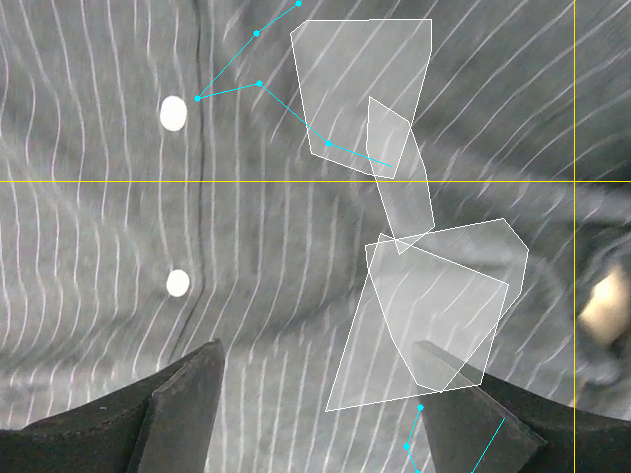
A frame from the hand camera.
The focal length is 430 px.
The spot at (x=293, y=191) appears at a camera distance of nineteen centimetres.
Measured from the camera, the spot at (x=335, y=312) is twenty-one centimetres away.
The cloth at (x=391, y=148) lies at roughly eighteen centimetres from the camera.
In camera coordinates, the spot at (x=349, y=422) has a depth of twenty-four centimetres.
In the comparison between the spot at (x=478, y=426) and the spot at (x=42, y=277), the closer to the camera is the spot at (x=478, y=426).
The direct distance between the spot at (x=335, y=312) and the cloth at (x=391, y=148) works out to eight centimetres.
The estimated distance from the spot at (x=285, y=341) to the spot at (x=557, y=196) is fifteen centimetres.
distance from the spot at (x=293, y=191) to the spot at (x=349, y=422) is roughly fourteen centimetres
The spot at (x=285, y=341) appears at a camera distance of twenty-three centimetres.
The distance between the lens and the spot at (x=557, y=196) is seventeen centimetres.
